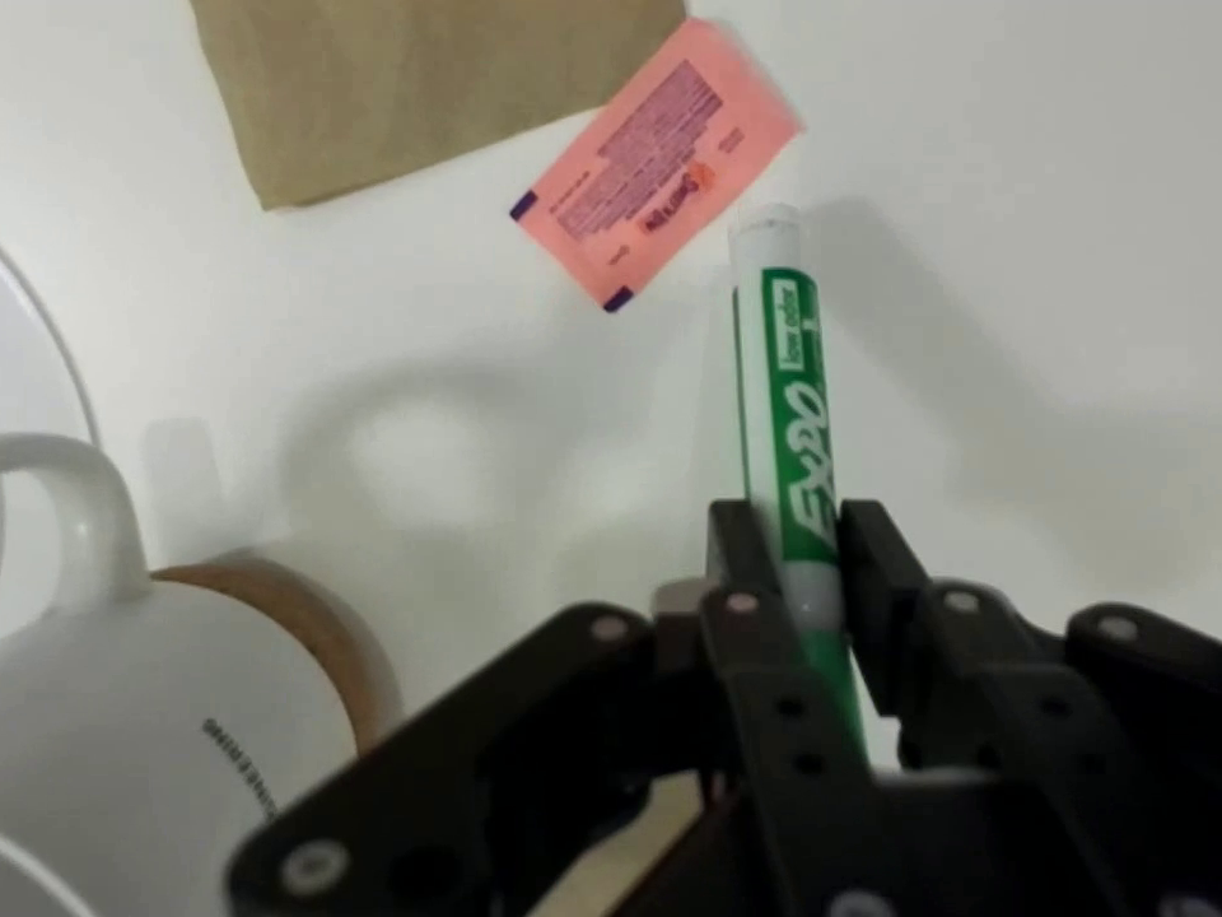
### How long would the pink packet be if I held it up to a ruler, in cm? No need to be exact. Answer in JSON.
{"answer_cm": 6}

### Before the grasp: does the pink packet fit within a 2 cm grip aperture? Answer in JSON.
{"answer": false}

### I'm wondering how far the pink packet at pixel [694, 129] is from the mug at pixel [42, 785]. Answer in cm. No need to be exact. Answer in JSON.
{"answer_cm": 18}

